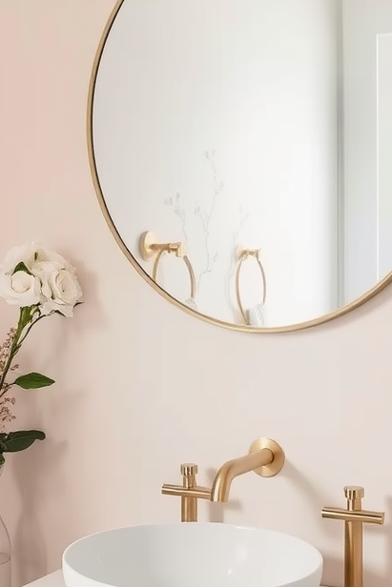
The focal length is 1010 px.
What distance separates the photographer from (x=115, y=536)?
1.60 metres

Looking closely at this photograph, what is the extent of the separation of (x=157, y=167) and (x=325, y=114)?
0.32 metres

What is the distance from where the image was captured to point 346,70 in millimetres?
1642

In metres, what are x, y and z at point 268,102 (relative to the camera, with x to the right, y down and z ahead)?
(0.12, -0.32, 1.70)

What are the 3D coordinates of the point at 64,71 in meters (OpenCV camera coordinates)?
(-0.25, -0.42, 1.92)

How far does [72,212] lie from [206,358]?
15.5 inches

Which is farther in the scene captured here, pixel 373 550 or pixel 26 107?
pixel 26 107

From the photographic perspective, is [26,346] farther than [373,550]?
Yes

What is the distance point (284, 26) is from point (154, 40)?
25cm

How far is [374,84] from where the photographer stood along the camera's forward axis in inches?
63.9

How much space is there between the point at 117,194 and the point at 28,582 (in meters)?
0.78

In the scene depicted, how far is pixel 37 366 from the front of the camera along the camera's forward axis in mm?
1945

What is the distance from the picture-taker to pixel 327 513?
1568mm

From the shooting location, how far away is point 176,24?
1780mm

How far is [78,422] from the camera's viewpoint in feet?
6.26

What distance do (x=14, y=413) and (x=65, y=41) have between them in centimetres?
72

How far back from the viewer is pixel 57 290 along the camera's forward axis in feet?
5.94

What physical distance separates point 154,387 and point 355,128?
0.58 metres

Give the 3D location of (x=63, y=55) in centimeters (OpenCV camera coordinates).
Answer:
(-25, -45, 192)

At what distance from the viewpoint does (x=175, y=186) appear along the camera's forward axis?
1782 millimetres
